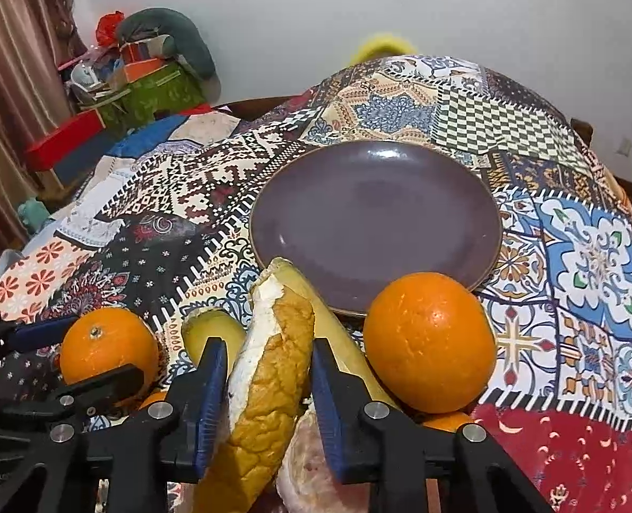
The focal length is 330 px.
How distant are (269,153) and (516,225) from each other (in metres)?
0.269

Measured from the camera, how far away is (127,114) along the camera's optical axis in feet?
4.249

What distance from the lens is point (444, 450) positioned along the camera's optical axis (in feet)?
0.224

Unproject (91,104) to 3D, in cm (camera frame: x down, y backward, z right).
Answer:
(-82.5, -128.2, -112.8)

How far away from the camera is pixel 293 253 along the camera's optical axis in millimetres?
238

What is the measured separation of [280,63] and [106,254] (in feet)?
4.827

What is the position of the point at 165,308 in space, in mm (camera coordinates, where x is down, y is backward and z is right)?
(36, -210, -104)

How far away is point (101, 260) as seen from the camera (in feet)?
0.796

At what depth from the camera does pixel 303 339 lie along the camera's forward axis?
4.31 inches

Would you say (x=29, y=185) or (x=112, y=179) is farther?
(x=29, y=185)

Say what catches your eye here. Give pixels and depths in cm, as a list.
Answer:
- empty purple plate [374, 220]: 25.9 cm
- bread [268, 385]: 9.6 cm

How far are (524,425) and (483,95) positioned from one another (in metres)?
0.538

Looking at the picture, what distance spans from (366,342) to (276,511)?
86 mm

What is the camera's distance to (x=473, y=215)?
23.4 cm

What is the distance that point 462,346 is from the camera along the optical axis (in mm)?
117

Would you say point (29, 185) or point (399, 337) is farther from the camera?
point (29, 185)

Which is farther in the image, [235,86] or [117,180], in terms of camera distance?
[235,86]

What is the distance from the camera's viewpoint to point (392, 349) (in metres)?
0.129
